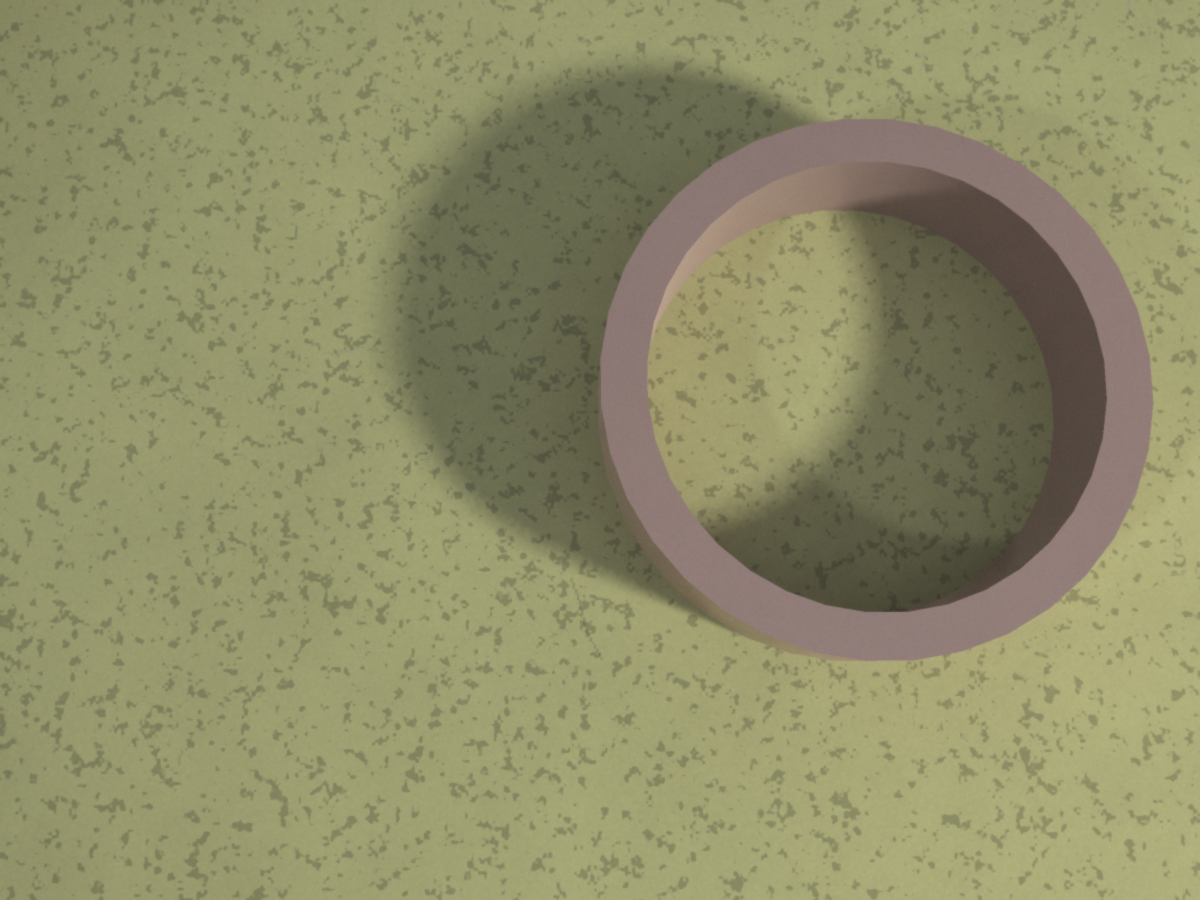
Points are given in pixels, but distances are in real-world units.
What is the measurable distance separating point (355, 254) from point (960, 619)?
0.12 m

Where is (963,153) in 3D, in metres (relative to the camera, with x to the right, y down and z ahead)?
(0.062, -0.050, 0.219)

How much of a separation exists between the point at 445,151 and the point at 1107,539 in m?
0.14

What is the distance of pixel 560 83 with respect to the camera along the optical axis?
246 millimetres

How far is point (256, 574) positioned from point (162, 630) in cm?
1.9

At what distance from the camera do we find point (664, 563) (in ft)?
0.71

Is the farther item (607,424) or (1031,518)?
(1031,518)

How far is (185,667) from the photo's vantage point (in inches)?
8.92

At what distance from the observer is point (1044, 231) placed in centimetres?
21.7

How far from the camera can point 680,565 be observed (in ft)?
0.68

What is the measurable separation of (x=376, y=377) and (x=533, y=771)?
0.08 m

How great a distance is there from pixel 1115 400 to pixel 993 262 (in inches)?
1.50

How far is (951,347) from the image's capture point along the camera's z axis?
239 mm

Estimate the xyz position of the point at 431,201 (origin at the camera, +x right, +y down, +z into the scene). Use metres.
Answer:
(-0.031, -0.046, 0.241)

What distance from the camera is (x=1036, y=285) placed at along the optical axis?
229mm

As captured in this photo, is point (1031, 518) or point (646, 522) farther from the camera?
point (1031, 518)

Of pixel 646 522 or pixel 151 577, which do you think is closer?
pixel 646 522

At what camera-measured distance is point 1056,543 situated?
0.685 ft

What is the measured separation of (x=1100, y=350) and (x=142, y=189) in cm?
17.3

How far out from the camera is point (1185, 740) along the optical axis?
0.23 metres

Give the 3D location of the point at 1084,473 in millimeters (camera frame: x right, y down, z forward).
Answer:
(80, 4, 215)
